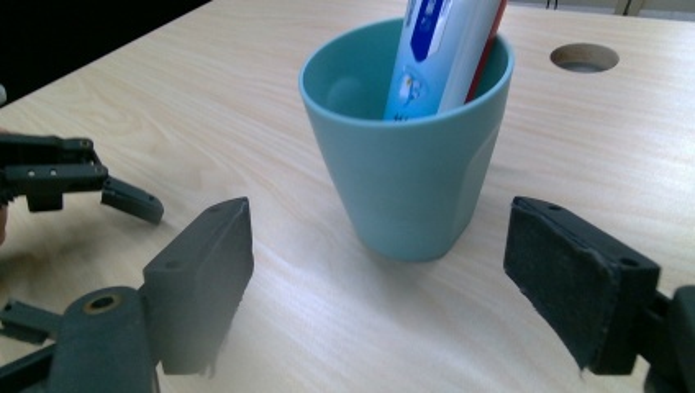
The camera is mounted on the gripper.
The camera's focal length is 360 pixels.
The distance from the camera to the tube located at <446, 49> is 13.8 cm.
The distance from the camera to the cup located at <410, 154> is 12.7 cm.
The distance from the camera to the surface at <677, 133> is 22.6 cm.
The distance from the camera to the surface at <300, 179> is 25.7 cm.
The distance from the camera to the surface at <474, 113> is 12.1 cm.
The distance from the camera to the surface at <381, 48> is 18.2 cm.
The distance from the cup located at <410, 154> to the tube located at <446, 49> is 4.6 cm.
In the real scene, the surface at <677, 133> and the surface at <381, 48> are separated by 20.2 cm, point to point.
